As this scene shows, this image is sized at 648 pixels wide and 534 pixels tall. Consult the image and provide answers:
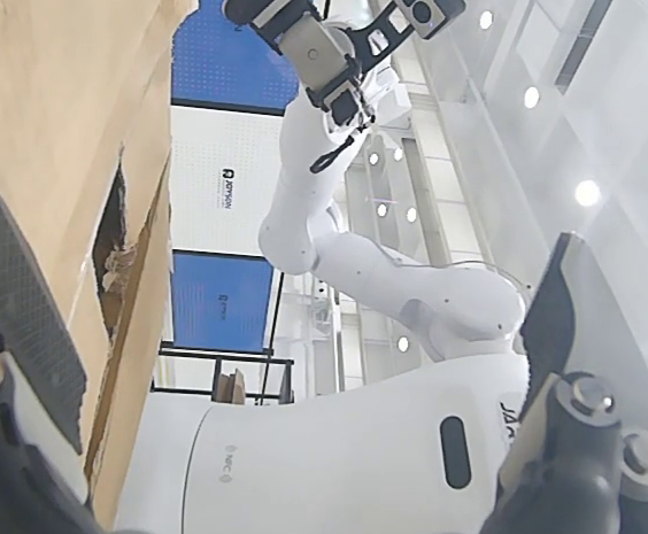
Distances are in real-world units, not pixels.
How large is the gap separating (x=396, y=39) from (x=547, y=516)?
476 mm

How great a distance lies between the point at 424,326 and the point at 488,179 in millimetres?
6059

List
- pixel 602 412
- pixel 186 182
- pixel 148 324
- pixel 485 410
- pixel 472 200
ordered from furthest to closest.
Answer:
1. pixel 472 200
2. pixel 186 182
3. pixel 485 410
4. pixel 148 324
5. pixel 602 412

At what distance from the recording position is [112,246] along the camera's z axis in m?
0.330

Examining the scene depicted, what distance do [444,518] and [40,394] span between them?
0.478m

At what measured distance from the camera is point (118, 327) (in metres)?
0.309

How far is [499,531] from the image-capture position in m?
0.069

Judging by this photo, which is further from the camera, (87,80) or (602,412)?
(87,80)

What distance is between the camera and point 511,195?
6132mm

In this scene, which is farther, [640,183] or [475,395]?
[640,183]

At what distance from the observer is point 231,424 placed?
605 mm

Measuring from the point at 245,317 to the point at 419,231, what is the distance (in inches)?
121.19

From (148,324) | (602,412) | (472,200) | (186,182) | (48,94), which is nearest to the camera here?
(602,412)

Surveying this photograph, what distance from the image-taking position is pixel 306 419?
606mm

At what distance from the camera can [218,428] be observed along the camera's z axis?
59.8cm

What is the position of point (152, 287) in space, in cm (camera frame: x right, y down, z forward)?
(-11.8, 1.4, 37.6)

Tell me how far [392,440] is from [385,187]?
20.891 feet

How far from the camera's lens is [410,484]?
52.5 centimetres

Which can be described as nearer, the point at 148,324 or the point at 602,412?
the point at 602,412

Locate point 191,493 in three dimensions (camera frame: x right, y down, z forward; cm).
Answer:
(-13.0, 22.0, 54.6)

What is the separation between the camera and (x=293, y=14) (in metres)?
0.425

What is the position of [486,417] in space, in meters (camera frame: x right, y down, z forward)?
(0.152, 0.141, 0.536)
